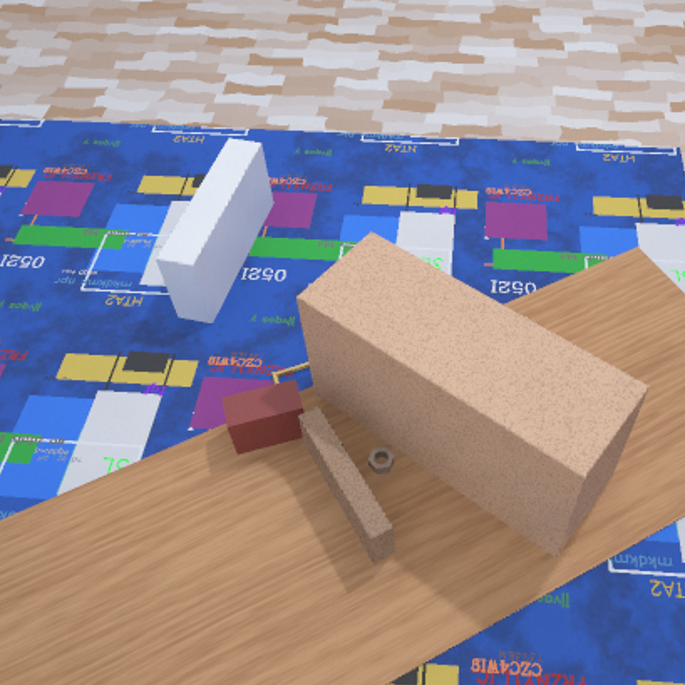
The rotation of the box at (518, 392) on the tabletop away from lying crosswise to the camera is 41 degrees.
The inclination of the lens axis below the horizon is 52 degrees.
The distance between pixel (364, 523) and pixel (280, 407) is 4.2 inches.
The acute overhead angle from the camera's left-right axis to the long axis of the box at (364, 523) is 63 degrees.
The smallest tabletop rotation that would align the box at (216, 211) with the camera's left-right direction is 73 degrees.
